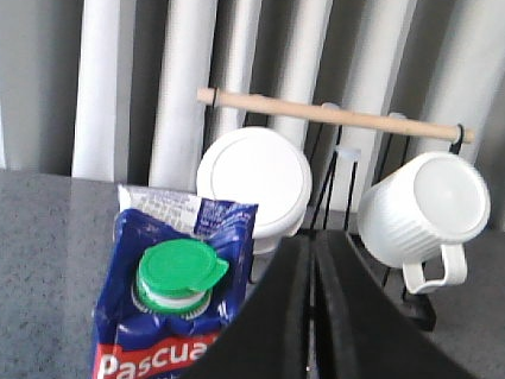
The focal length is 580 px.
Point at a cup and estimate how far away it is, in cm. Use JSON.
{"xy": [420, 215], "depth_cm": 44.5}
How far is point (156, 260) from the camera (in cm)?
23.5
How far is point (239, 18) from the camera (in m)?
0.596
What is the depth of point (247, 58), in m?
0.616
